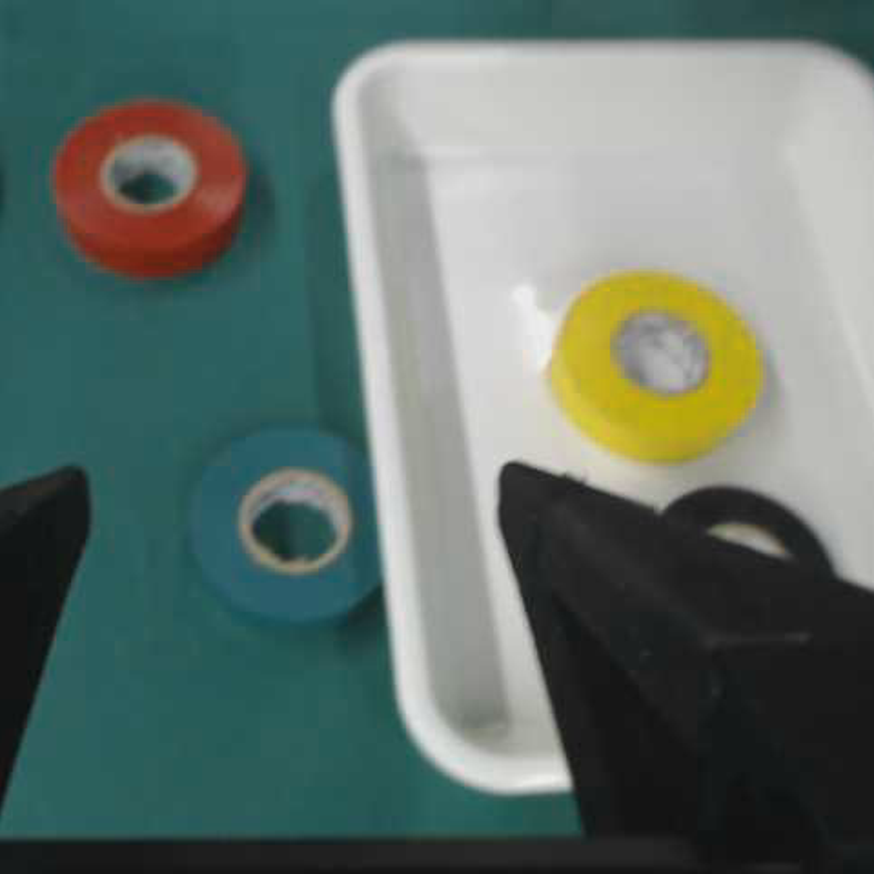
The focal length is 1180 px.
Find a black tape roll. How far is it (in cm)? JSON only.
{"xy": [705, 508], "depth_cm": 39.6}
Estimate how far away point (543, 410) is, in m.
0.432
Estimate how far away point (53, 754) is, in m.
0.364
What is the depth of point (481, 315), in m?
0.450
